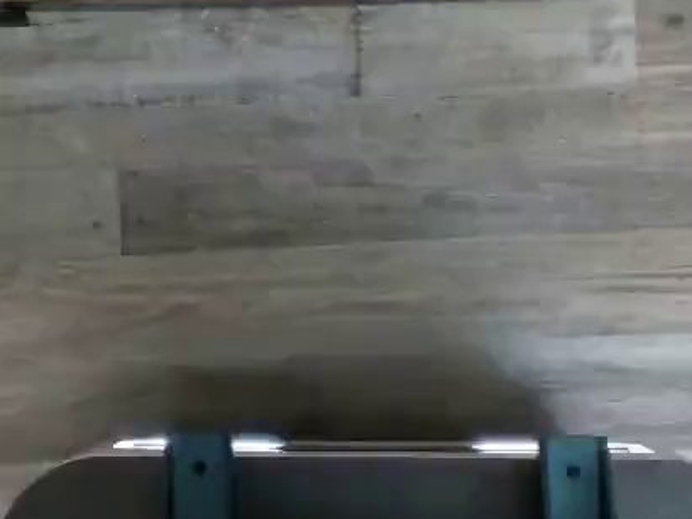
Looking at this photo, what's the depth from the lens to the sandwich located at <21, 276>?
I don't see the sandwich anywhere in the frame.
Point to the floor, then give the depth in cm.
<296, 217>, 98.8 centimeters
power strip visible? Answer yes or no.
No
